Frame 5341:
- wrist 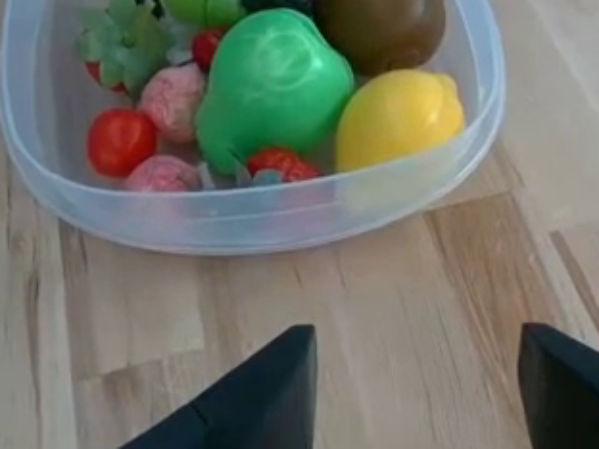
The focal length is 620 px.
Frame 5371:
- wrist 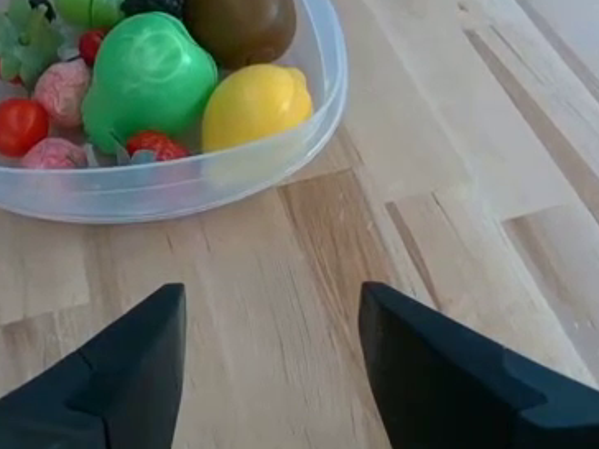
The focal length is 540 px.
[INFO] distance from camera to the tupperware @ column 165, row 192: 20.1cm.
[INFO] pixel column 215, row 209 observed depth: 22.8cm.
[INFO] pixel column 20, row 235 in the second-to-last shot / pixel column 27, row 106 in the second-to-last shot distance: 4.7cm.
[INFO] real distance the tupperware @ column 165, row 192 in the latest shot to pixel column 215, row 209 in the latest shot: 3.1cm.
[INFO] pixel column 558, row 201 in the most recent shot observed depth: 25.8cm.
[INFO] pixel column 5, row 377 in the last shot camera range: 18.2cm.
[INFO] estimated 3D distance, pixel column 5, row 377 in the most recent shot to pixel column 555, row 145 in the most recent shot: 26.3cm.
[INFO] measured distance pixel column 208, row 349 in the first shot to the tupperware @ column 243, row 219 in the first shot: 4.5cm.
